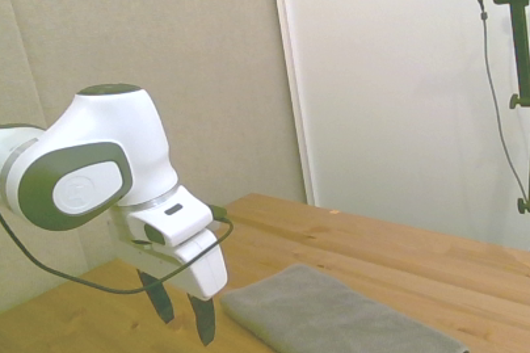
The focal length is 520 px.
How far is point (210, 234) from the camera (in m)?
0.61
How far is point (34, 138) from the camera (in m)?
0.55
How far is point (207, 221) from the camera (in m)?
0.60
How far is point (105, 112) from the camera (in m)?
0.55
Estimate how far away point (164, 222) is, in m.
0.58
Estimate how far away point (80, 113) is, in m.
0.55
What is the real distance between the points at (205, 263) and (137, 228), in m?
0.09
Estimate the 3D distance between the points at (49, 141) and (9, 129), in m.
0.11
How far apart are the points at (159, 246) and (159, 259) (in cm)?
4.7
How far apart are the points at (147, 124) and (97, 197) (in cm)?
9.8
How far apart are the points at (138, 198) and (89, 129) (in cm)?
9.9
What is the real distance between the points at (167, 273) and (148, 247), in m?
0.04
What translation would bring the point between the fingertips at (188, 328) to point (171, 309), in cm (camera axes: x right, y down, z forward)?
-3.0, -1.9, 2.3
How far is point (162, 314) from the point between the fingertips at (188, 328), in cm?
4.4
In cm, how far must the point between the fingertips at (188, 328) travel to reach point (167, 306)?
4.6
